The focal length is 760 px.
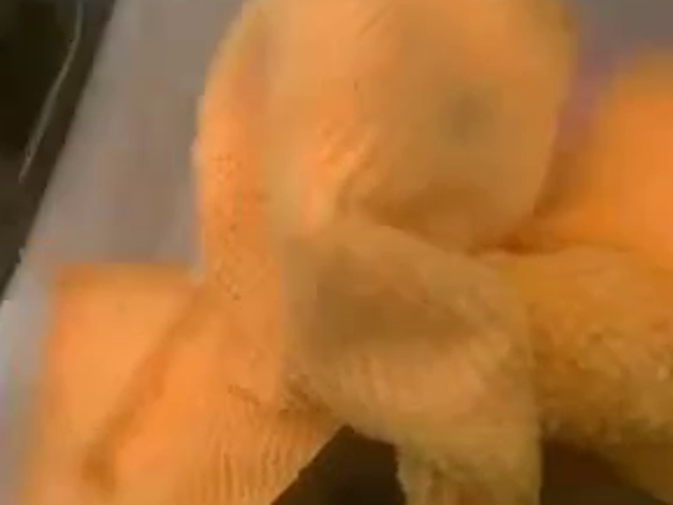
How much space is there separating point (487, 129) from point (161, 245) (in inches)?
2.71

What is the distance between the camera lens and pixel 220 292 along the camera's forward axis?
13.7 cm

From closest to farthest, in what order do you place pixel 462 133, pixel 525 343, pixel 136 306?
pixel 525 343 < pixel 462 133 < pixel 136 306

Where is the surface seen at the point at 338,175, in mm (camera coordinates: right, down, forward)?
(0, -11, 112)

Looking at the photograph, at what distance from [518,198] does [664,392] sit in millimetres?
38

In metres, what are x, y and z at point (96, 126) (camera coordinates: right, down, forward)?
(-0.052, -0.027, 0.167)

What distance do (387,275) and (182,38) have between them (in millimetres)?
94

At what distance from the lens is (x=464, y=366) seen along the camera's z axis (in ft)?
0.32

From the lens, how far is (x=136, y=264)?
0.15m

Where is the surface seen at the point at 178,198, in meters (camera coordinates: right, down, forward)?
(-0.032, -0.011, 0.154)

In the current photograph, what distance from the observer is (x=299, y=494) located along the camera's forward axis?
69 millimetres

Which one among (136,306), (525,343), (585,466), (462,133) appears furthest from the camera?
(136,306)

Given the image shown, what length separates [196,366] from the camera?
138 mm

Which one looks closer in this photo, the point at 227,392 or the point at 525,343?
the point at 525,343

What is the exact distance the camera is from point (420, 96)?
0.389ft

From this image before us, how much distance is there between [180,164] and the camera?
0.16 metres

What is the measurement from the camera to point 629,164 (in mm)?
129

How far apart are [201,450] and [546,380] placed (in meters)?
0.06

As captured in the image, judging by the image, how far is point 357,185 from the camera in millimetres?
111

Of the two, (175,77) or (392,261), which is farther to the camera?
(175,77)

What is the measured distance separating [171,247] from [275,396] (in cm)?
4.2

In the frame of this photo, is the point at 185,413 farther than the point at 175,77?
No
